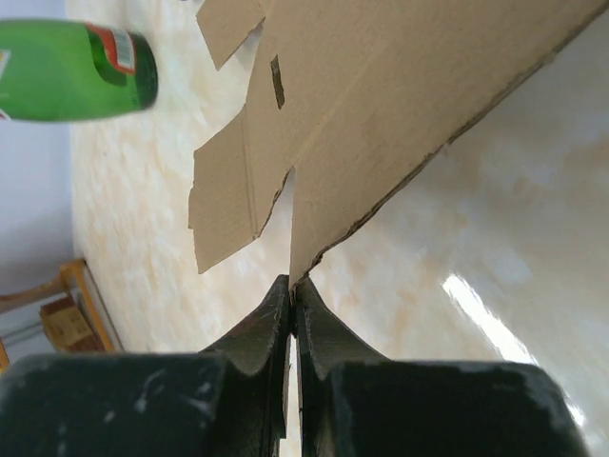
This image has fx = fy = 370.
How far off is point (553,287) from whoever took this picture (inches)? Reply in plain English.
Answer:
Point (553,287) sits 5.2 in from the camera.
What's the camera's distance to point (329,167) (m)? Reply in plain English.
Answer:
From where the picture was taken, point (329,167) is about 0.136 m away.
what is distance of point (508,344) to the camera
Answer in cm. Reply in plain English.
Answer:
The distance between the lens and point (508,344) is 14.9 cm.
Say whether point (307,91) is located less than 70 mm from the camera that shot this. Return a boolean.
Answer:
False
